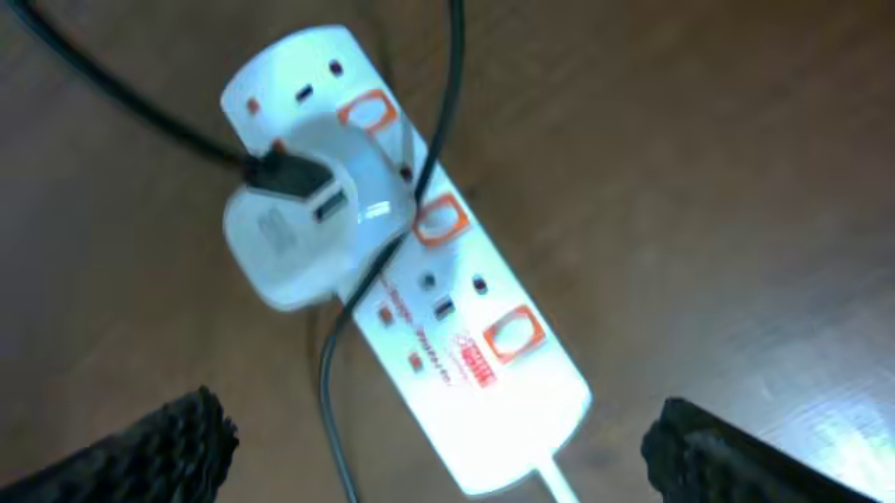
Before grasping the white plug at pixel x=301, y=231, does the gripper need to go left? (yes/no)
yes
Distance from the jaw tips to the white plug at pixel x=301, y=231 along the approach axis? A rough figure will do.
0.08 meters
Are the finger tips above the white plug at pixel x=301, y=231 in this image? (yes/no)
no
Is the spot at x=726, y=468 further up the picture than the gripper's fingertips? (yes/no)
no
